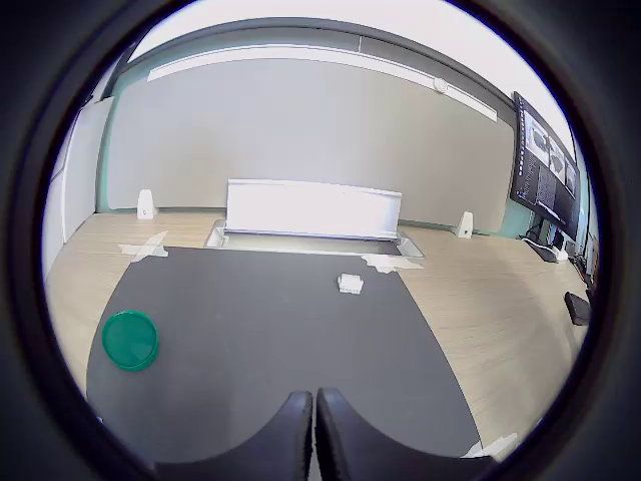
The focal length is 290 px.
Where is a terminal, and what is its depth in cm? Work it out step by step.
Pixel: (350, 284)
Opposite edges: (338, 284), (363, 284)
Apparent size = 363 - 338 = 25 px
Real size ≈ 3.1 cm
Depth = focal length · real size / apparent size = 290 · 3.1 / 25 = 36.0 cm
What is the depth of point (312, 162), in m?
0.472
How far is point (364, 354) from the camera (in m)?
0.250
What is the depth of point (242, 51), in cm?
34.3
